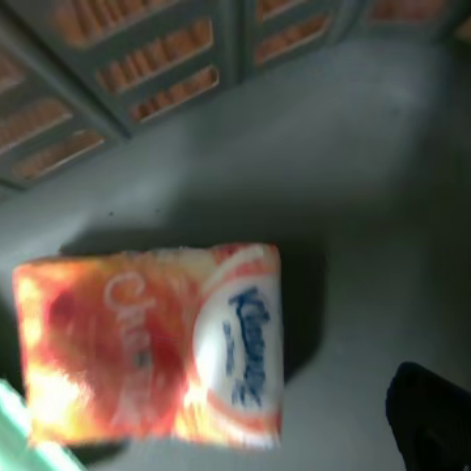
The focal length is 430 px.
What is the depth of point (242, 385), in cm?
10.9
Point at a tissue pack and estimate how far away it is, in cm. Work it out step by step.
Location: (152, 342)
Endpoints: (21, 354), (281, 344)
Size in the image = sqrt((281 - 21)^2 + (354 - 344)^2) = 260 px
Physical size: about 7.0 cm
Distance = focal length * physical size / size in the image = 430 * 7.0 / 260 = 11.6 cm
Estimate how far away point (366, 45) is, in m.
0.132
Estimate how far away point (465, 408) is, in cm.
7.1
